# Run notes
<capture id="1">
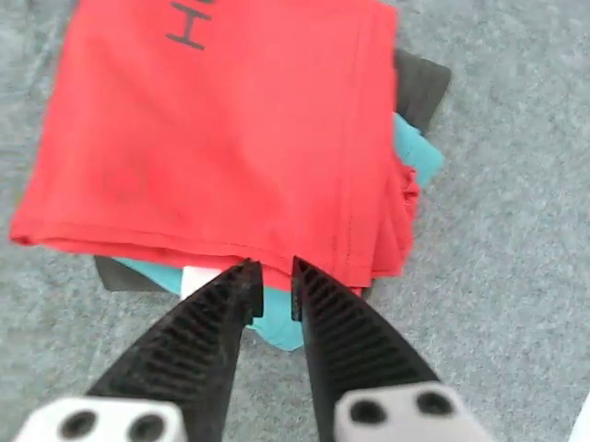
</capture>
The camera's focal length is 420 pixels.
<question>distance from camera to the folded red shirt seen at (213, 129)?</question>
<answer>approximately 17.4 centimeters</answer>
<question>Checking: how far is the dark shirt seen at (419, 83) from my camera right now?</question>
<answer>approximately 21.9 centimeters</answer>
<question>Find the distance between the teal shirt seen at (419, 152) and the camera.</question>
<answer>approximately 21.0 centimeters</answer>
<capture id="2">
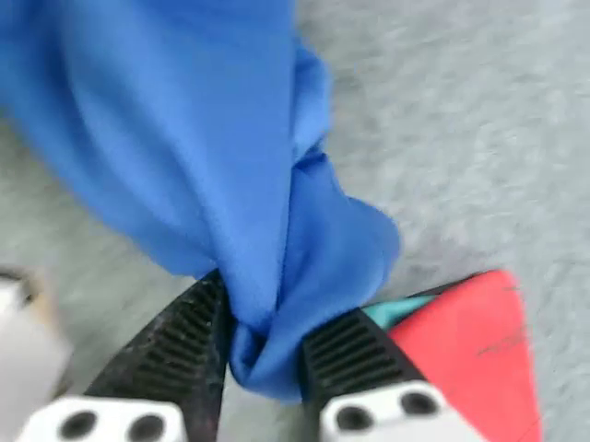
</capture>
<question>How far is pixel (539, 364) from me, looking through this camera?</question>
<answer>approximately 35.5 centimeters</answer>
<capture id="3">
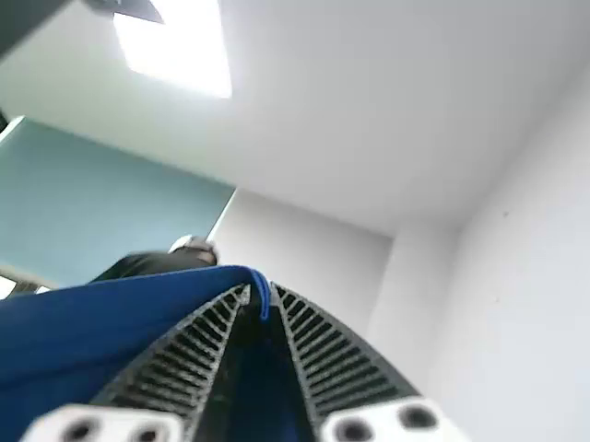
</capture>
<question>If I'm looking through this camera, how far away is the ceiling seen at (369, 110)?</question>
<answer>approximately 88.4 centimeters</answer>
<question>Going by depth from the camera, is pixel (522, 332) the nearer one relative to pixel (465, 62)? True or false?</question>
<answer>true</answer>
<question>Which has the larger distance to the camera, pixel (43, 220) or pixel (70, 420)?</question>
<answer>pixel (43, 220)</answer>
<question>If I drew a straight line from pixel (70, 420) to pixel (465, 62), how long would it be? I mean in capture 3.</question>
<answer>approximately 80.7 centimeters</answer>
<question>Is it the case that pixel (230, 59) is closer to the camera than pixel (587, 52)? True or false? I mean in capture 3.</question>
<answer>false</answer>
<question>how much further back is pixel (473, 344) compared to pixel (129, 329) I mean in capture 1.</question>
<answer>approximately 8.3 centimeters</answer>
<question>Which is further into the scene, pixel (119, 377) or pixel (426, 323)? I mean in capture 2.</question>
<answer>pixel (426, 323)</answer>
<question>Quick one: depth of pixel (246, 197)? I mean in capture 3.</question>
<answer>approximately 125.5 centimeters</answer>
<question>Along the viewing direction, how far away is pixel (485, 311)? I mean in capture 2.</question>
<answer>approximately 27.0 centimeters</answer>
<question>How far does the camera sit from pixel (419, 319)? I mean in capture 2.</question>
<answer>approximately 25.2 centimeters</answer>
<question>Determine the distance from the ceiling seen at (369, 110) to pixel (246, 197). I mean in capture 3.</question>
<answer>approximately 50.4 centimeters</answer>
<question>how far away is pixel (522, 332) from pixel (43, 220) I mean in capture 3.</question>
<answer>approximately 176.0 centimeters</answer>
